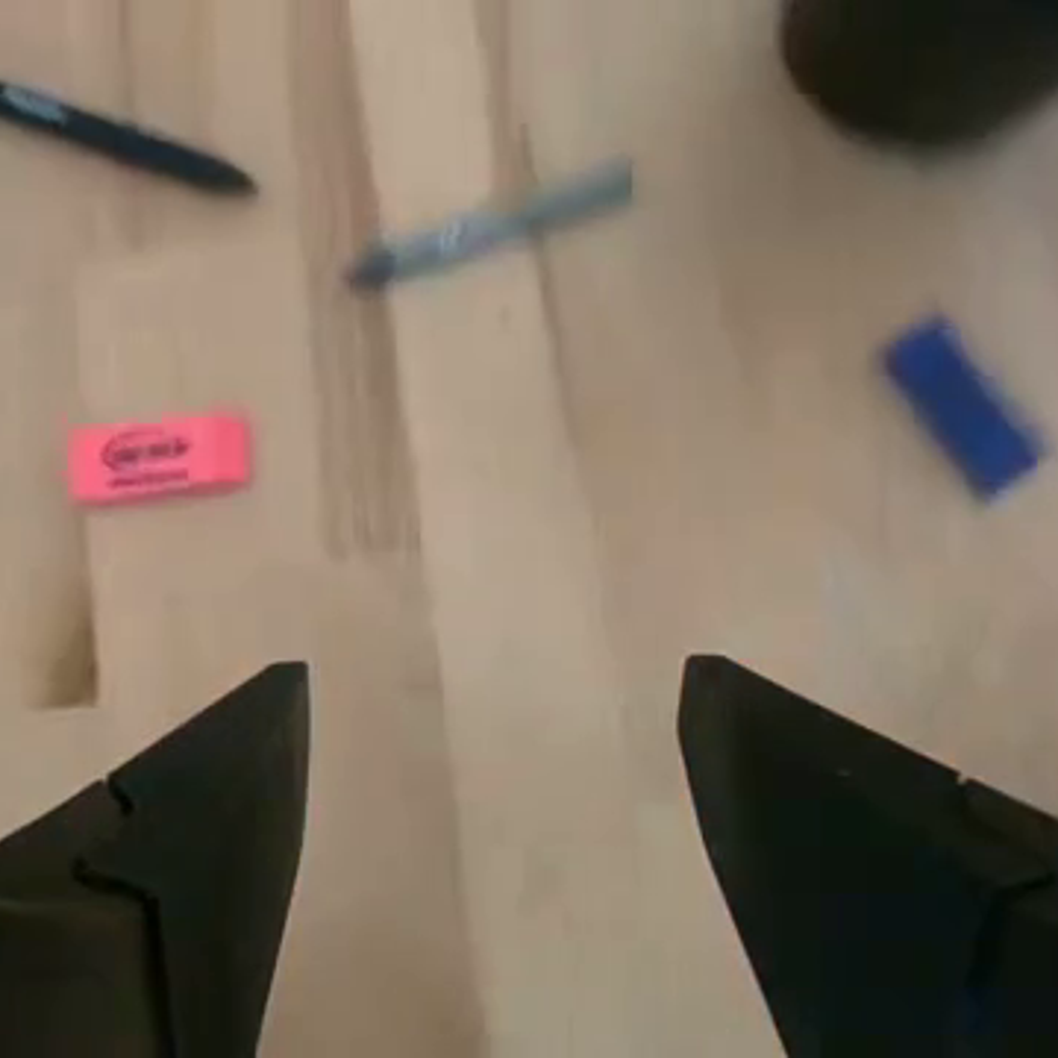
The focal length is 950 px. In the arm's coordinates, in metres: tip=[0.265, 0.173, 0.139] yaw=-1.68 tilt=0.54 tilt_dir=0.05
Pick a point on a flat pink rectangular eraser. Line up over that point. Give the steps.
Flat pink rectangular eraser: at (157, 456)
Spot straight below the gripper: (494, 698)
Error right in the picture ~ -0.094 m
Error up in the picture ~ 0.067 m
Picture right, in the arm's axes = (cos(yaw), sin(yaw)) = (cos(-1.68), sin(-1.68)) = (-0.109, -0.994)
Picture up, in the arm's axes = (-sin(yaw), cos(yaw)) = (0.994, -0.109)
Move = error right * picture right + error up * picture up = -0.094 * (-0.109, -0.994) + 0.067 * (0.994, -0.109) = (0.077, 0.086) m
Goal = tip + move = (0.265, 0.173) + (0.077, 0.086) = (0.342, 0.259) m
Length of the move = sqrt(0.077**2 + 0.086**2) = 0.115 m
Lined up already (within 0.02 m)? 0.115 >= 0.02, so no
